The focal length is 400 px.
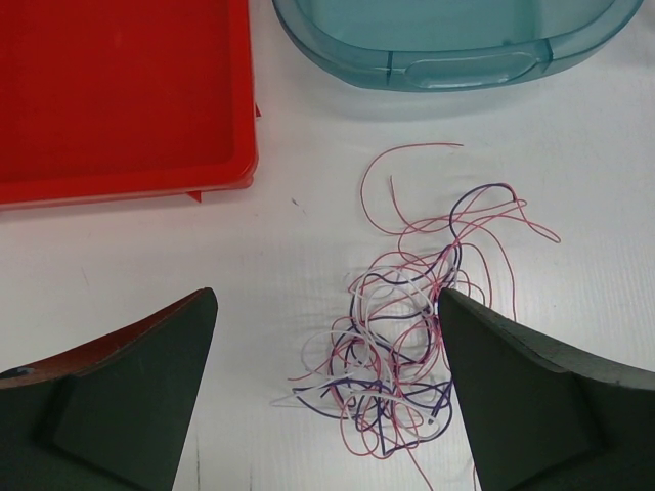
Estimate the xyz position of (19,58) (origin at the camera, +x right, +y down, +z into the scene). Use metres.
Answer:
(-0.267, -0.181, 0.362)

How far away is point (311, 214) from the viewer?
0.329 m

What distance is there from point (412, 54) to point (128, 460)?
0.257 m

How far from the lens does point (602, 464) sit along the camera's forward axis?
0.060m

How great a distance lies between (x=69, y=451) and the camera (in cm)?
6.8

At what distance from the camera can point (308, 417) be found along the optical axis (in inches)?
12.33

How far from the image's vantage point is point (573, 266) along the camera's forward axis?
0.307 meters

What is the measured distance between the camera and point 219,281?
0.329m

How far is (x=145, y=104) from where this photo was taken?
0.346m

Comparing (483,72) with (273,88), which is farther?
(273,88)

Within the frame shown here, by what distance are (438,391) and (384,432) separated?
5.3 cm

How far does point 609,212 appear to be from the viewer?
308mm

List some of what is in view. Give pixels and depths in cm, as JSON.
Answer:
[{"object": "worktop", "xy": [123, 256], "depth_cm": 33.8}, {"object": "teal tub", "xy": [461, 41], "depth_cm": 33.2}]

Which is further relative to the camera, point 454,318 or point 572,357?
point 454,318

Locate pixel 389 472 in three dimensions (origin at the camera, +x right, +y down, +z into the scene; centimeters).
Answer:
(5.8, 16.7, 30.5)

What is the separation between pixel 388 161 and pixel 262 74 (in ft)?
0.442

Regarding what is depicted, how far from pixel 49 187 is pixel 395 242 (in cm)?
24.9

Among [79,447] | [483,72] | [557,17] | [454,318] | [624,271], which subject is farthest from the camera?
[557,17]
